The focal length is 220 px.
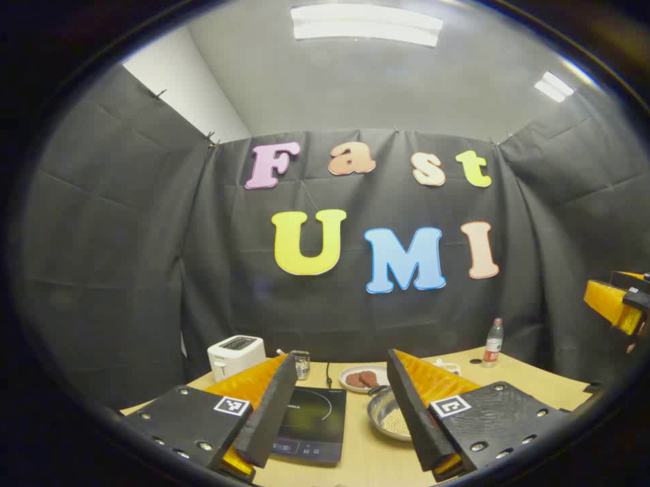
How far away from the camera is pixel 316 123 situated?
96.41 inches

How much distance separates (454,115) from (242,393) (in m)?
3.040

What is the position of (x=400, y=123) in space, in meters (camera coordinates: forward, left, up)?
(2.218, -0.909, 1.732)

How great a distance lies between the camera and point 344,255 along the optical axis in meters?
0.985

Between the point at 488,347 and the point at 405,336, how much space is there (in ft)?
1.320

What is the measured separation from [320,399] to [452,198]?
1194 mm

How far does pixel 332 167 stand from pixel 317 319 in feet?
2.998

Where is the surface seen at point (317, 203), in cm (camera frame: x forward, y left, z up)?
(107.9, 3.8, 23.2)

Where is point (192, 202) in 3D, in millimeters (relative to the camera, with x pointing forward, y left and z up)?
(1106, 798, 279)

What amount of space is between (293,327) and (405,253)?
2.122 ft

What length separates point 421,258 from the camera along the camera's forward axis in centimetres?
94.2

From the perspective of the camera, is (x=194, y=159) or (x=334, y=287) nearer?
(x=334, y=287)

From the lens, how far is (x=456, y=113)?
5.956 feet

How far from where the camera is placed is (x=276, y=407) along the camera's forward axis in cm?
8.7

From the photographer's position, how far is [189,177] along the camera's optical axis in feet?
3.606

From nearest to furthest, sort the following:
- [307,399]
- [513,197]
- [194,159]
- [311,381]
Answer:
[307,399] → [311,381] → [513,197] → [194,159]

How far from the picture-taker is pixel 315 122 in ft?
7.964

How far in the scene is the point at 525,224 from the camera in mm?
861

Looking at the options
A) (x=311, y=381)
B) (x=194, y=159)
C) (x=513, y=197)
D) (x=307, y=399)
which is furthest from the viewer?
(x=194, y=159)

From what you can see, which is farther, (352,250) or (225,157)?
(225,157)

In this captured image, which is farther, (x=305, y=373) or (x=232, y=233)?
(x=232, y=233)

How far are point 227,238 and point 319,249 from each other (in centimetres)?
49.3

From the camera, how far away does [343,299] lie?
3.071 ft
